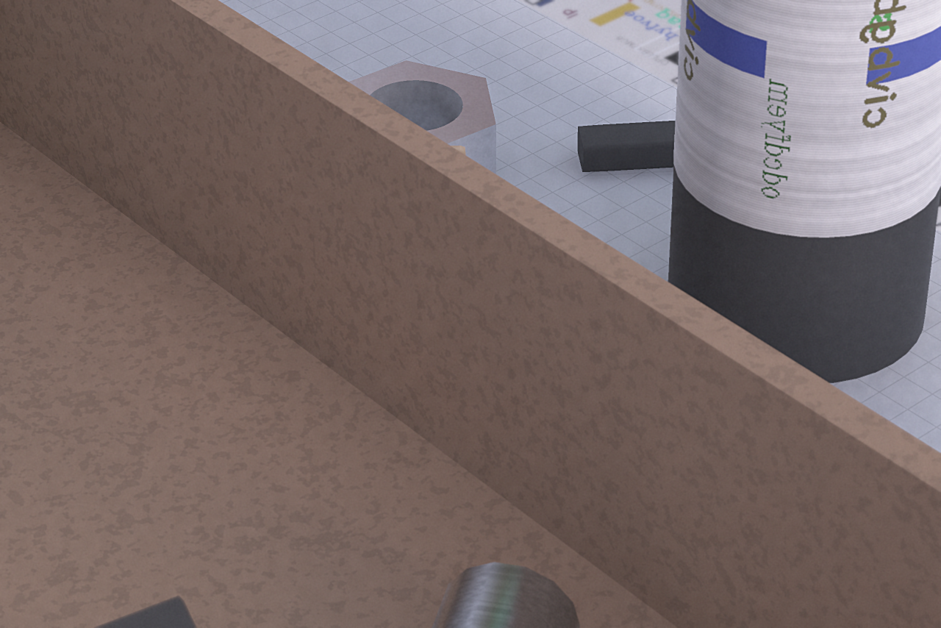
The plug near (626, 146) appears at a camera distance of 63 centimetres.
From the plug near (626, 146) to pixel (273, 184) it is 11 centimetres.
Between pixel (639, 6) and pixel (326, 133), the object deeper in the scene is pixel (639, 6).
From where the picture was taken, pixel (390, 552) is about 51 centimetres away.
